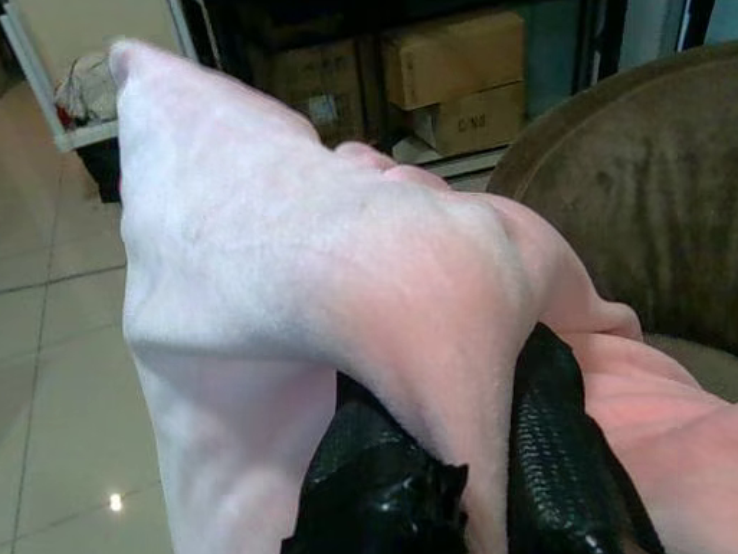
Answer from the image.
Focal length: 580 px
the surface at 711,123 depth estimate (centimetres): 64
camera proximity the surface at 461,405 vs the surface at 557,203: surface at 461,405
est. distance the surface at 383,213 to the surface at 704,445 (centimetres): 6
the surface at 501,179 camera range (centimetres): 74
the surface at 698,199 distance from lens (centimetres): 65
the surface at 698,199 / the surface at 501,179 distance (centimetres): 23
